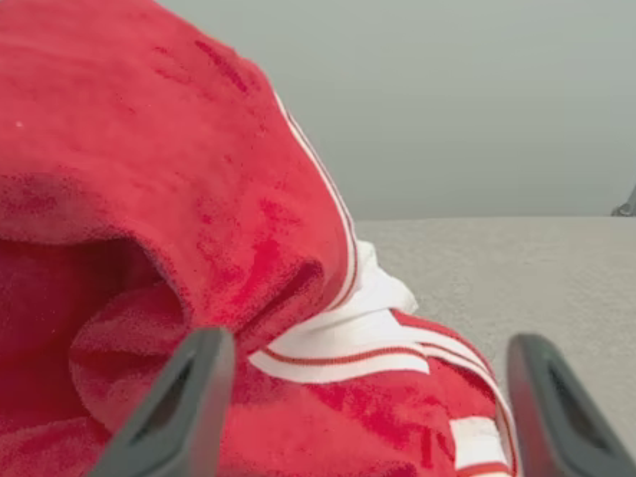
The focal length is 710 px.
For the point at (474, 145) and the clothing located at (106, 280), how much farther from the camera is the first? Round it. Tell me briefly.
The point at (474, 145) is farther by 0.76 metres.
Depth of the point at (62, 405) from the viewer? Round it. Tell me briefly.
The camera is 0.18 metres from the point at (62, 405).
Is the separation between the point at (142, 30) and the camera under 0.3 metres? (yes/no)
yes
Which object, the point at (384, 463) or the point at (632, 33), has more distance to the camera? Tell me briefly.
I'd go with the point at (632, 33).
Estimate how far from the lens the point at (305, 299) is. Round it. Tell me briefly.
Roughly 0.15 metres from the viewpoint.
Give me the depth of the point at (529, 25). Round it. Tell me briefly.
0.87 metres from the camera.
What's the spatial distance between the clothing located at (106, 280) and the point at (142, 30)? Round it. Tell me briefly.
0.06 metres or so.
